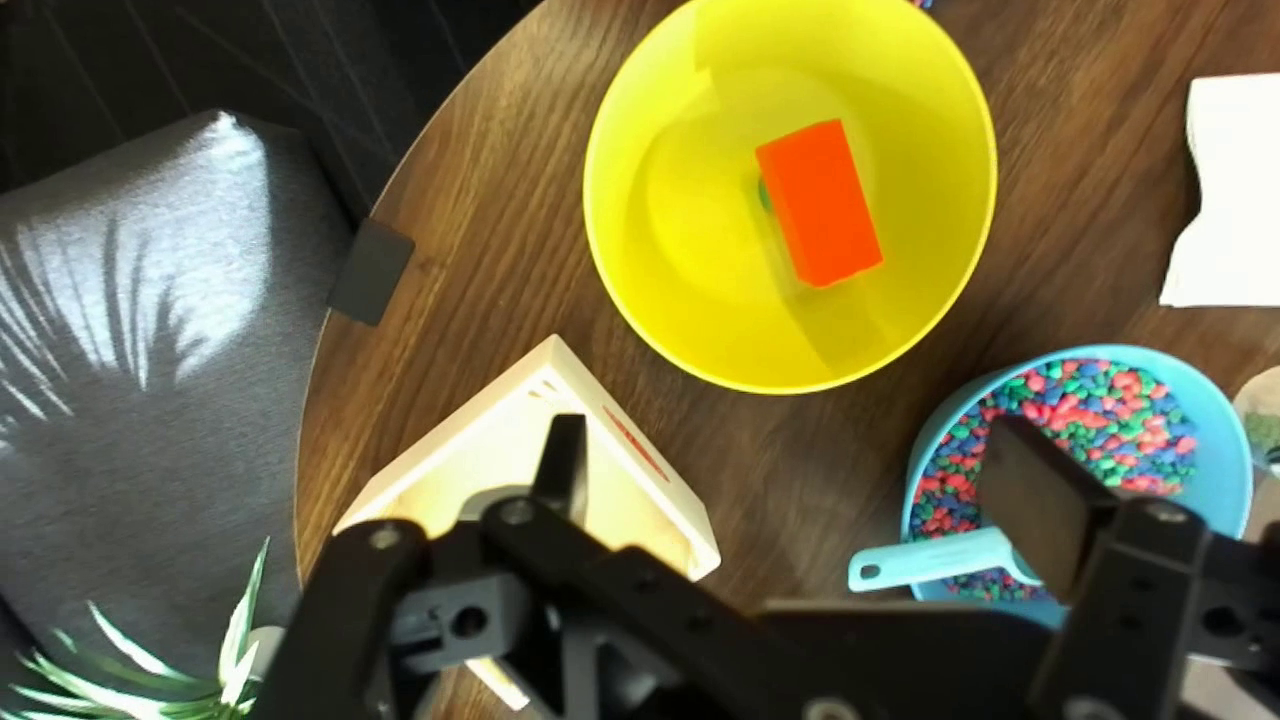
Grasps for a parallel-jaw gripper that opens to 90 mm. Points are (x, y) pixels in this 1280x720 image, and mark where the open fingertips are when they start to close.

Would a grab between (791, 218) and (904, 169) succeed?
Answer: No

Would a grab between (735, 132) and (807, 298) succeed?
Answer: Yes

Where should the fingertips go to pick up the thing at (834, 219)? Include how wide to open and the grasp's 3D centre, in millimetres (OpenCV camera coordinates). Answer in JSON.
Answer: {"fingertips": [[749, 224], [863, 179]], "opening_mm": 51, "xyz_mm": [68, -68, 312]}

